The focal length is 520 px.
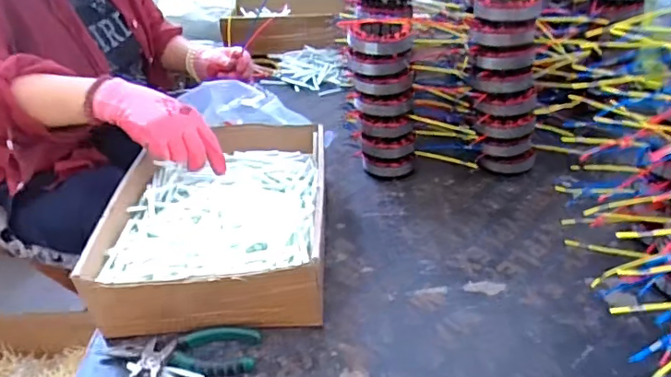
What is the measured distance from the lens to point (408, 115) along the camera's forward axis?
0.747 m

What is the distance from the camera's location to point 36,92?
651 mm

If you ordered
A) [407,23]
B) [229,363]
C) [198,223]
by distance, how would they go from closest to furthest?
[229,363] < [198,223] < [407,23]

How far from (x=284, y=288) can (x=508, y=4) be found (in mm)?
464

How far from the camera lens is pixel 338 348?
0.533 m

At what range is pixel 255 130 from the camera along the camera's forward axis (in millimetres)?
764

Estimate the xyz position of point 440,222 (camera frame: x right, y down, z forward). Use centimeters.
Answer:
(14.2, 4.6, 69.5)

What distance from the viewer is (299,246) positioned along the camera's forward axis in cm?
57.5

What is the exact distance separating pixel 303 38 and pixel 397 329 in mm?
854

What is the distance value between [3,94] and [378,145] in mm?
476

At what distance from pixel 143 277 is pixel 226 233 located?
0.097 metres

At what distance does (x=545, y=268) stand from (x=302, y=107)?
1.881ft

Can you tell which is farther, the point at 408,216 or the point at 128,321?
the point at 408,216

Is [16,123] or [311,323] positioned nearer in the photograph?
[311,323]

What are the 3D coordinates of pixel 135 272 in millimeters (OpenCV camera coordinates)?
(-202, 85, 541)

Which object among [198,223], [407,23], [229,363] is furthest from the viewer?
[407,23]

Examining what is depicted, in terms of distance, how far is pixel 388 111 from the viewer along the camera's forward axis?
735 mm

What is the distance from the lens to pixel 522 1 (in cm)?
67.1

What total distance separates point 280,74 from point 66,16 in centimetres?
41.3

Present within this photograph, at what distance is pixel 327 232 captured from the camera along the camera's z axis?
69.1 centimetres

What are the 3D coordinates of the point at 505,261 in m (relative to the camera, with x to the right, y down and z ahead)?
(0.207, 0.089, 0.623)

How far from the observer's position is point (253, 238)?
0.580 metres

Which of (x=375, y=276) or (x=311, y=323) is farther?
(x=375, y=276)
